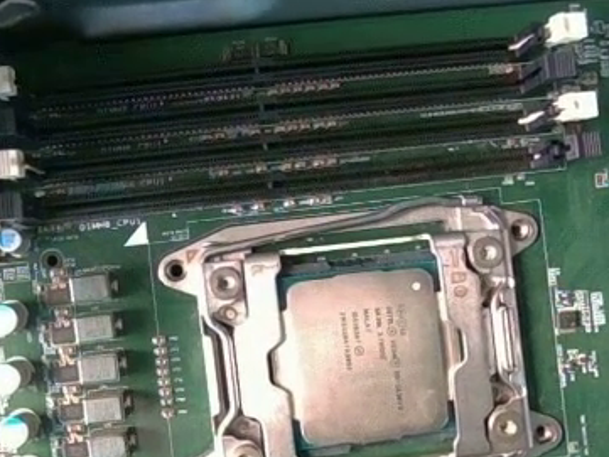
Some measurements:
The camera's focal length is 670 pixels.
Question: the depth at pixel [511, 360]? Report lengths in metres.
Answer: Approx. 0.18 m

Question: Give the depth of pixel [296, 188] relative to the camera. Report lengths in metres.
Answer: Approx. 0.18 m

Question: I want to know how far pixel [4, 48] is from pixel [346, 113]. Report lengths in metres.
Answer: Approx. 0.09 m

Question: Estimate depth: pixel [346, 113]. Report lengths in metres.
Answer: Approx. 0.18 m

